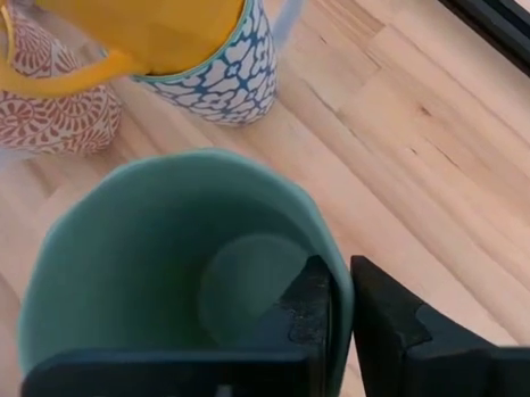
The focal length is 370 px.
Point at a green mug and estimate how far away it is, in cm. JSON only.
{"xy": [174, 255], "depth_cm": 14.4}
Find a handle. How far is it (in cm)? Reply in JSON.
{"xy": [25, 85], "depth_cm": 12.6}
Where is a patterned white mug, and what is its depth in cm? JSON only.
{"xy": [224, 90], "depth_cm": 20.4}
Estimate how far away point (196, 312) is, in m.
0.160
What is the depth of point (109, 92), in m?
0.284
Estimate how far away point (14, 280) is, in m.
0.297
